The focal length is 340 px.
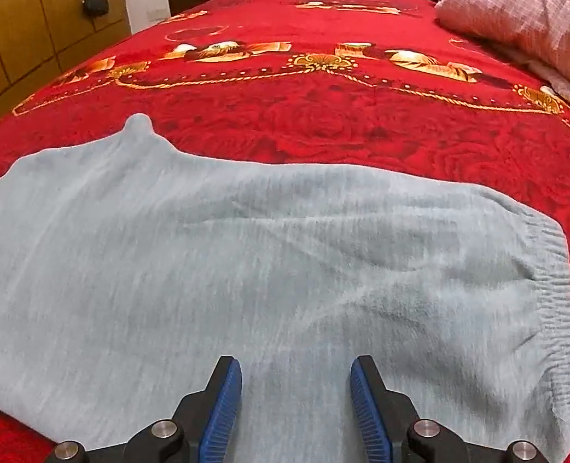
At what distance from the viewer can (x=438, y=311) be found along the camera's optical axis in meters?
0.109

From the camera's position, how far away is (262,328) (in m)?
0.139

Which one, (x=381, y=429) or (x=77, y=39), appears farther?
(x=77, y=39)

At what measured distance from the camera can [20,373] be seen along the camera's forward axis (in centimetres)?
13.6

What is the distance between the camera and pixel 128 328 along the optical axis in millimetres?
148

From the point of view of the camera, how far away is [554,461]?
0.068 metres

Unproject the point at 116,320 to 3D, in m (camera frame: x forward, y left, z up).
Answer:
(0.151, 0.086, -0.042)

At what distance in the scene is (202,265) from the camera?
0.162 meters

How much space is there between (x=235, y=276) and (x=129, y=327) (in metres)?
0.059

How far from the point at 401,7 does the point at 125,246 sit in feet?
3.584

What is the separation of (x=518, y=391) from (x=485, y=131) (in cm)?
23.9

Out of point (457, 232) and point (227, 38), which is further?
point (227, 38)

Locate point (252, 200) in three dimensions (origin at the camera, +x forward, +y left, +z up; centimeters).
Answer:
(17.4, 1.7, 1.6)

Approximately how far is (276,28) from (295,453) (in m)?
0.625

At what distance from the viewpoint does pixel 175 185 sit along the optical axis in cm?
19.5

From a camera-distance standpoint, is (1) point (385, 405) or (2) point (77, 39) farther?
(2) point (77, 39)

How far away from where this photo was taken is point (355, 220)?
14.6cm

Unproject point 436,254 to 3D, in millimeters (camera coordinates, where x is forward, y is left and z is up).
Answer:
(121, -59, -8)

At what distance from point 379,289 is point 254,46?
0.432 m

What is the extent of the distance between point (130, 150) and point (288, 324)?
0.535 feet

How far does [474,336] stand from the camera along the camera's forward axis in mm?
102

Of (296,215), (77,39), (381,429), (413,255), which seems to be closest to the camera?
(381,429)

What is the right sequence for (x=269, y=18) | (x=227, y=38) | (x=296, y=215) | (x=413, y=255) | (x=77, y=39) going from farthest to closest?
1. (x=77, y=39)
2. (x=269, y=18)
3. (x=227, y=38)
4. (x=296, y=215)
5. (x=413, y=255)
